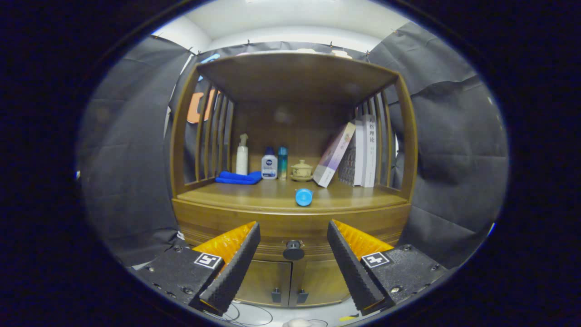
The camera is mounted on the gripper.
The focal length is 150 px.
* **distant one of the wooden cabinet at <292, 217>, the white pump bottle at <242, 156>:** the white pump bottle
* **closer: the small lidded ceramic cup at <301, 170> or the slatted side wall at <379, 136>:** the slatted side wall
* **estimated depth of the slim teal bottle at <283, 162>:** 22 in
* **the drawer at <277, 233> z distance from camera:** 9 in
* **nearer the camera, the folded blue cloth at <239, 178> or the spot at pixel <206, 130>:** the spot at pixel <206, 130>
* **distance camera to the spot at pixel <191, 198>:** 10 in
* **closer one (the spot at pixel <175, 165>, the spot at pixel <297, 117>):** the spot at pixel <175, 165>
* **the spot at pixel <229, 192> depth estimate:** 13 in
